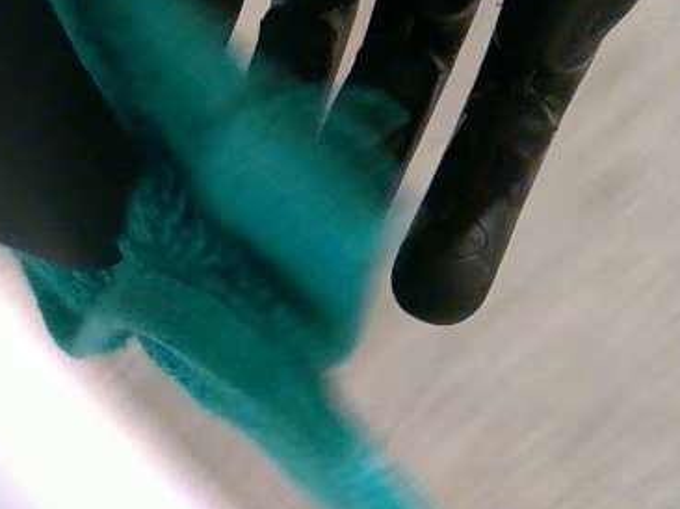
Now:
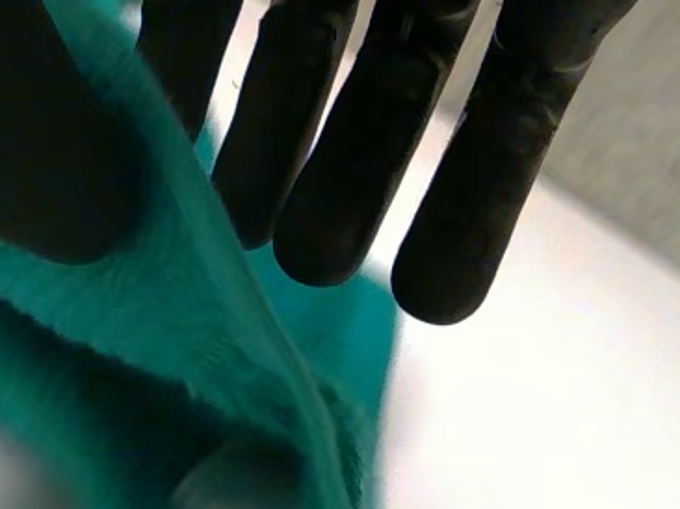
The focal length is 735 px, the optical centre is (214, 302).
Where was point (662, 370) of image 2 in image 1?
out of view
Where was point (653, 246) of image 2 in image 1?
out of view
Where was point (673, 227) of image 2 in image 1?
out of view
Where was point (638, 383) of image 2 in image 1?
out of view
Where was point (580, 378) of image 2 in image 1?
out of view
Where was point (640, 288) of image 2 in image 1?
out of view
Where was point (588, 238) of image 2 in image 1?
out of view
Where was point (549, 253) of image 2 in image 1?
out of view
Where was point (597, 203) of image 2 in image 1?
out of view
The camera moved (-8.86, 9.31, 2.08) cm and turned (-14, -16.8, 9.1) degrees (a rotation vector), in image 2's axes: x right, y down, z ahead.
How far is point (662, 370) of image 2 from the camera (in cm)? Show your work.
Same point in image 1: out of view, so can't triangulate
Depth by eye ≈ 36.5 cm
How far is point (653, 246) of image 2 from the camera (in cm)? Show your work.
Same point in image 1: out of view, so can't triangulate
Depth by eye ≈ 56.1 cm
